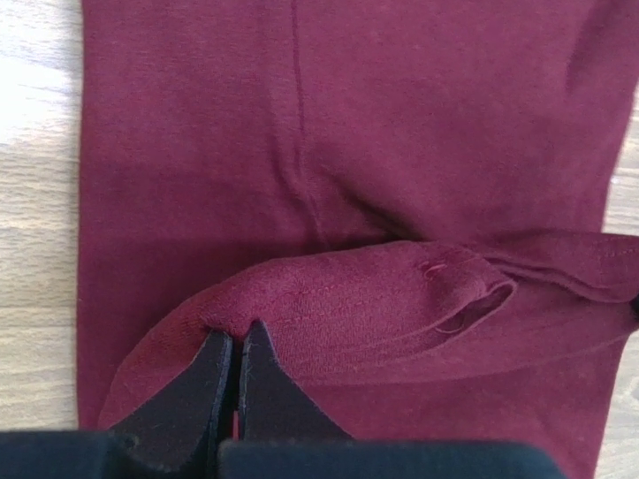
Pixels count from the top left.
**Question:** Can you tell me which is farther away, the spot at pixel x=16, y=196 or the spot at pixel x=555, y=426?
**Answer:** The spot at pixel x=555, y=426.

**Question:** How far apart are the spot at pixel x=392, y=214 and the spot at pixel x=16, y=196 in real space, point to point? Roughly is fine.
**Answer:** 14 centimeters.

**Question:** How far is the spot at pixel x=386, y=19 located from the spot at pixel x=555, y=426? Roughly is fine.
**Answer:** 23 centimeters.

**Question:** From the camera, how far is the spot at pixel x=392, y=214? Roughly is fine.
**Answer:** 24 centimeters.

